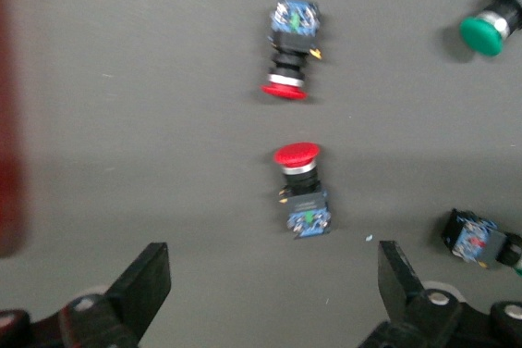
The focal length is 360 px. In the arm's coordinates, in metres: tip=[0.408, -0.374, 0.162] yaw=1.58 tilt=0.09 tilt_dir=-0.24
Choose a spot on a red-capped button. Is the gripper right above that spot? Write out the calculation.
Red-capped button: at (297, 154)
Where the gripper would land: (288, 176)
Error right in the picture ≈ 0.008 m
Error up in the picture ≈ 0.018 m
Picture right, in the arm's axes = (cos(yaw), sin(yaw)) = (cos(1.58), sin(1.58)) = (-0.009, 1.000)
Picture up, in the arm's axes = (-sin(yaw), cos(yaw)) = (-1.000, -0.009)
Move = error right · picture right + error up · picture up = 0.008 · (-0.009, 1.000) + 0.018 · (-1.000, -0.009) = (-0.018, 0.008) m
New position = tip + move = (0.408, -0.374) + (-0.018, 0.008) = (0.390, -0.366) m
Length of the move = √((-0.018)² + 0.008²) = 0.01970 m
Lined up (within 0.02 m)? 0.01970 < 0.02, so yes
